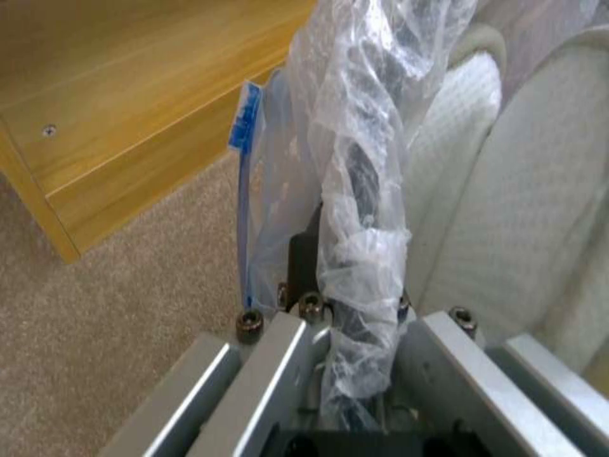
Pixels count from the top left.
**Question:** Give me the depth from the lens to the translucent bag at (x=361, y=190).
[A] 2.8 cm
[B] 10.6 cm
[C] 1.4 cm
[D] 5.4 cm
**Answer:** B

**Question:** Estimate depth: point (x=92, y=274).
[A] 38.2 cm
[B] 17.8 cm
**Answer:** A

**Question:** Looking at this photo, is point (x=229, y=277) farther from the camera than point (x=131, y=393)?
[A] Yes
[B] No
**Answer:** A

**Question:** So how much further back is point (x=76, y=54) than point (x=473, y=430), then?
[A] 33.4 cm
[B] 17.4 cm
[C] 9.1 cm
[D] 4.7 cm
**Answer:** A

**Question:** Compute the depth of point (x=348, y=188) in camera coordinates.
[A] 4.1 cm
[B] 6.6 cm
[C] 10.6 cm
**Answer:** C

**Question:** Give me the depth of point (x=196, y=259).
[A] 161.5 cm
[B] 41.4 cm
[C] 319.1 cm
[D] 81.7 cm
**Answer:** B

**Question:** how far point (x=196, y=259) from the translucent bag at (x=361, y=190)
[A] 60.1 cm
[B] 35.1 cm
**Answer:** B

